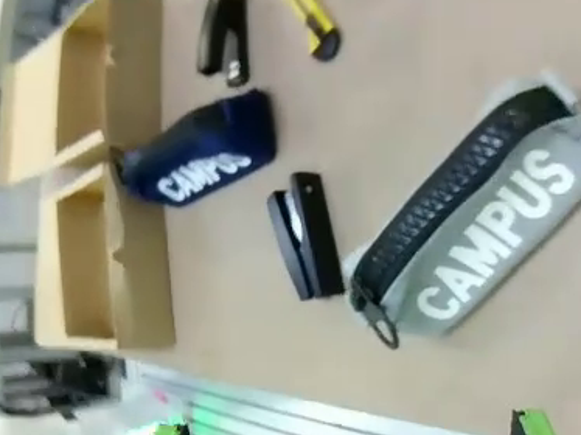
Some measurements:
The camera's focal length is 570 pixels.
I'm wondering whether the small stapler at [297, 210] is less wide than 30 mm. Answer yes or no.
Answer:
no
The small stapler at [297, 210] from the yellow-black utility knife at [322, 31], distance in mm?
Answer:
177 mm
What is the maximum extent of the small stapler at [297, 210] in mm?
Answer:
115 mm
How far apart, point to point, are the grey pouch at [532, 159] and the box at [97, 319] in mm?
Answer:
707 mm
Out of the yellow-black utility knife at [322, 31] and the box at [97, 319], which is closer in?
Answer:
the yellow-black utility knife
